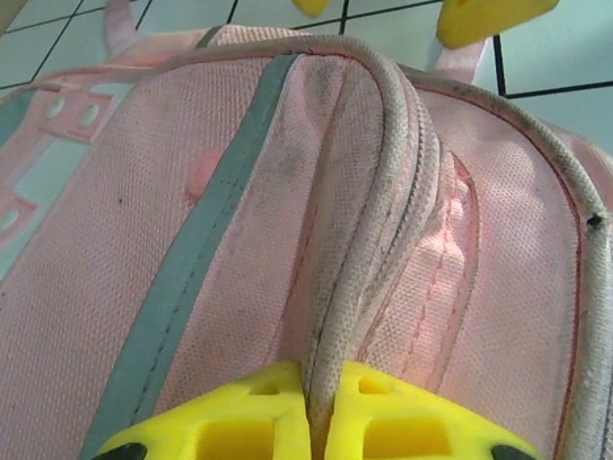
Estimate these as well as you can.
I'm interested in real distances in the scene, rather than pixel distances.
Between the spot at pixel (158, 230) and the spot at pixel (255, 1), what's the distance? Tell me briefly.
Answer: approx 33.0 cm
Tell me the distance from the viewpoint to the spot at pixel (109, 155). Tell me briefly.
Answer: 17.4 cm from the camera.
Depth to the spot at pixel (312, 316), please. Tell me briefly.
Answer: Somewhere near 8.6 cm.
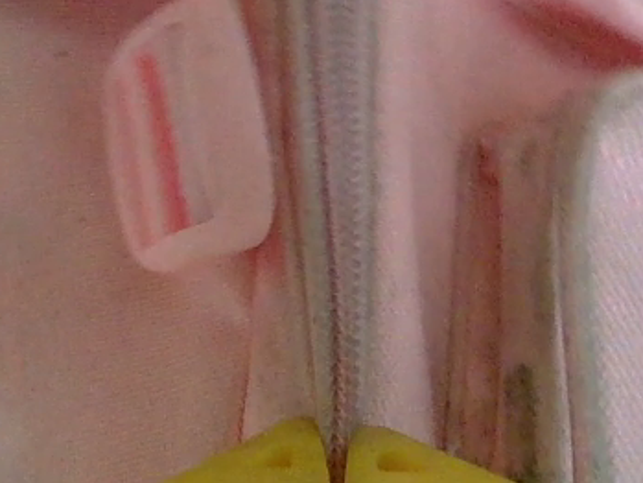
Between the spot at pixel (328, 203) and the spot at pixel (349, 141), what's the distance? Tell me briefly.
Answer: approx 0.9 cm
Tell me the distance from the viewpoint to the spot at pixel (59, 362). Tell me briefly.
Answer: 13.1 cm from the camera.
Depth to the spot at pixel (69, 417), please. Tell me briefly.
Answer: Somewhere near 13.1 cm.
